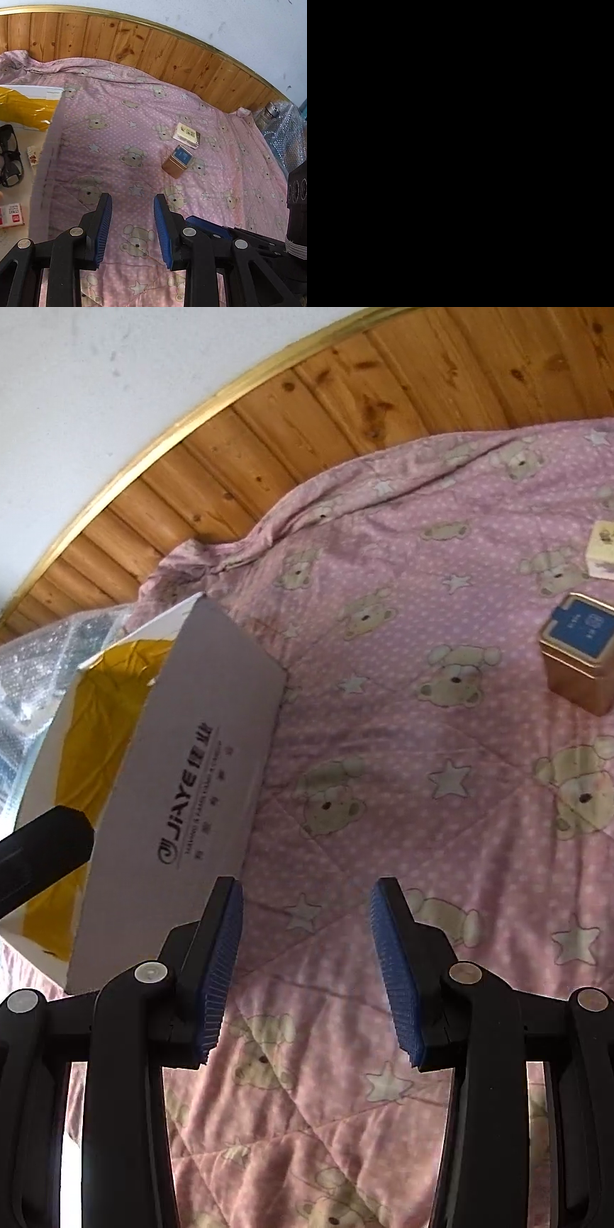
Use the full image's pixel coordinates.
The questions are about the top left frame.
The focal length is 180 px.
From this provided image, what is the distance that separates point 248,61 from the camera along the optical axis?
536mm

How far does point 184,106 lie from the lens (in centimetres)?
58.5

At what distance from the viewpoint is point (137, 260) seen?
0.26 metres

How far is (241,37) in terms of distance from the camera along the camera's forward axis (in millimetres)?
459

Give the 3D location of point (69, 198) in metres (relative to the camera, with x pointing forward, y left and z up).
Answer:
(0.278, 0.147, -0.080)

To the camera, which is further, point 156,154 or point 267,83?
point 267,83

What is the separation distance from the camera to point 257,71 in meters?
0.57

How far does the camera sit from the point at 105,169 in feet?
1.13

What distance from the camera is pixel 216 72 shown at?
56.7cm

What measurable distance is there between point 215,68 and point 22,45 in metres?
0.67

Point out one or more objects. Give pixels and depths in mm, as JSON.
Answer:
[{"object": "pink bear-print quilt", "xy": [120, 118], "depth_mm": 446}]

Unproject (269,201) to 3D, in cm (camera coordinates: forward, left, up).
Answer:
(49.2, -40.6, -16.2)

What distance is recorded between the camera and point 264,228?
0.41 metres

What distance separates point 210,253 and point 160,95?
535 mm

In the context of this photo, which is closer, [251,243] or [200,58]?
[251,243]

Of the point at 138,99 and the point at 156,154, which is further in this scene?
the point at 138,99

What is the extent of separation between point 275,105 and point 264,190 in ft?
1.12

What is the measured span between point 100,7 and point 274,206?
82.8 centimetres
